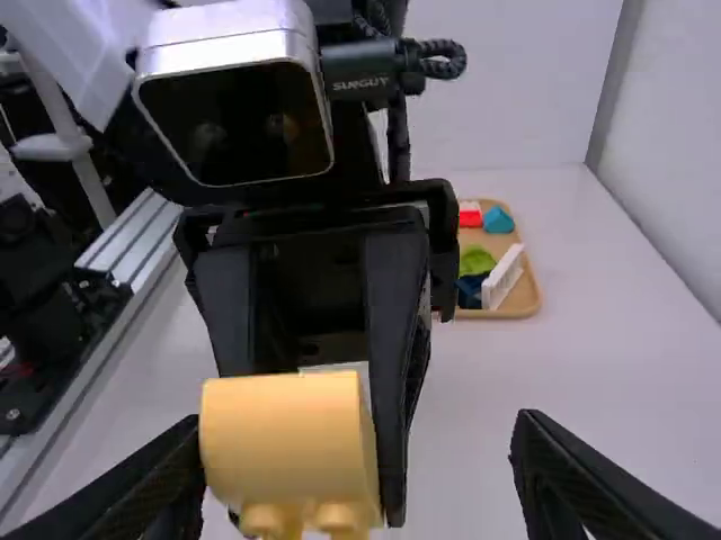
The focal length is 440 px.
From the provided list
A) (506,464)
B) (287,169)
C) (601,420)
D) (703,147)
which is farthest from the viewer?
(703,147)

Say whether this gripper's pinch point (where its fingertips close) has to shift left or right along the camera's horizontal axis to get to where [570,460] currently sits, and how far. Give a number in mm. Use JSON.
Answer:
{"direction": "right", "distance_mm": 32}

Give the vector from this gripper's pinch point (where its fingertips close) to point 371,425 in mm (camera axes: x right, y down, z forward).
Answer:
(1, 0, 7)

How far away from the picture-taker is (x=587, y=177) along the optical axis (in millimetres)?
772

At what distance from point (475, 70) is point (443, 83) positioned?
0.056m

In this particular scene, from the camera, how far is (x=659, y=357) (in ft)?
1.477

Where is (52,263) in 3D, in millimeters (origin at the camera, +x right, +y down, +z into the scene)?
(-274, -10, 387)

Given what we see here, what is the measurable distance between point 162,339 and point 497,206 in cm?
48.8

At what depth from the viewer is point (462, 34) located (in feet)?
2.263

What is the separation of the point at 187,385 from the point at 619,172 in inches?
28.80

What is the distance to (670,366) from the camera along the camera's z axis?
44.0 cm

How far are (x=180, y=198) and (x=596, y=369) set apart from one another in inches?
16.41

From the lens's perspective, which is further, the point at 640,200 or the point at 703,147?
the point at 640,200

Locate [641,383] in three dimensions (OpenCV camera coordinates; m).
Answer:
(0.273, 0.105, 0.427)

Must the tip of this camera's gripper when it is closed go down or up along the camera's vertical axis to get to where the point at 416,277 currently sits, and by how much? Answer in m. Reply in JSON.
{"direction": "up", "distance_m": 0.034}

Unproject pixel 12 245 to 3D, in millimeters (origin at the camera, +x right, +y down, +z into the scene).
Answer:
(-280, -24, 351)

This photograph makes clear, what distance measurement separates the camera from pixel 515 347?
47.4 centimetres

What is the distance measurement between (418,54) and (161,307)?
534mm

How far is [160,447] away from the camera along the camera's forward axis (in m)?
0.076

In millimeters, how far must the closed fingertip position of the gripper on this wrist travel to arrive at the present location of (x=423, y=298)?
57

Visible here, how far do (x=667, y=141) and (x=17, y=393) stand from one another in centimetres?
82.1

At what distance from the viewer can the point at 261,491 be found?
88 millimetres

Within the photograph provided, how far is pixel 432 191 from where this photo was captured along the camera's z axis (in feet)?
0.518

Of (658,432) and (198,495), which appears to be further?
(658,432)

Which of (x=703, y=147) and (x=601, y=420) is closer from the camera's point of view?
(x=601, y=420)

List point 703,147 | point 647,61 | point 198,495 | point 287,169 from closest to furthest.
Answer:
point 198,495 < point 287,169 < point 703,147 < point 647,61

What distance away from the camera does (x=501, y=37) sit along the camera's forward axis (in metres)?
0.690
